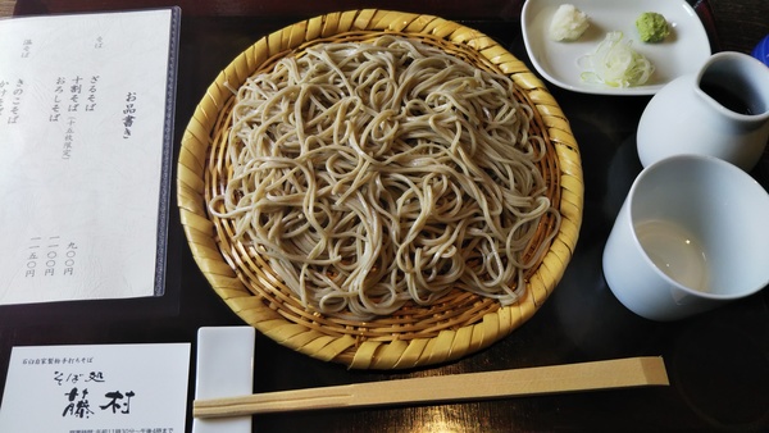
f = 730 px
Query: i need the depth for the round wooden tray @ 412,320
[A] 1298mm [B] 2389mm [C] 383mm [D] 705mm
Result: [C]
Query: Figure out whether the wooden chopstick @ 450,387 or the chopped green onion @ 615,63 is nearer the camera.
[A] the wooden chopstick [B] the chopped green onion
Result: [A]
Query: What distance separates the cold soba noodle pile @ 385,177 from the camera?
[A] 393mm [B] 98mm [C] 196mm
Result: [A]
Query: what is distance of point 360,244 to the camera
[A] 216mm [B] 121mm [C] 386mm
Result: [C]
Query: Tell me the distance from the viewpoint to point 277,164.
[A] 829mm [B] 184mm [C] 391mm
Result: [C]
